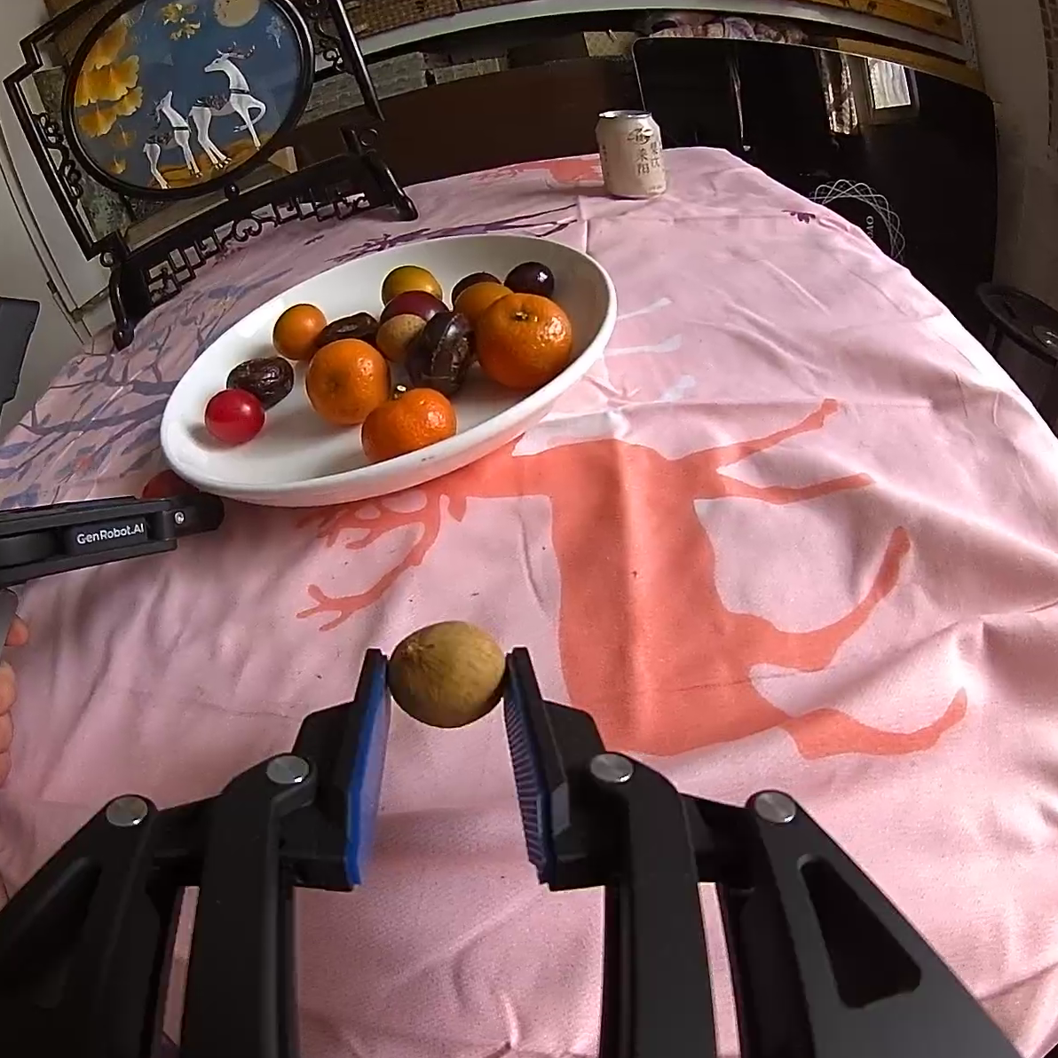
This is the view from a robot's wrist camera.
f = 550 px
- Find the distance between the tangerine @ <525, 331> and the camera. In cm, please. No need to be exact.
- 22 cm.
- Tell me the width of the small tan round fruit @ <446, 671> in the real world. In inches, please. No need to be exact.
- 1 in.
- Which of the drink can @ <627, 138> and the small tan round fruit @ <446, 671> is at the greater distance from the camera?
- The drink can.
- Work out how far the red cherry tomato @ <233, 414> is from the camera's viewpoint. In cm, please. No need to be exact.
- 26 cm.
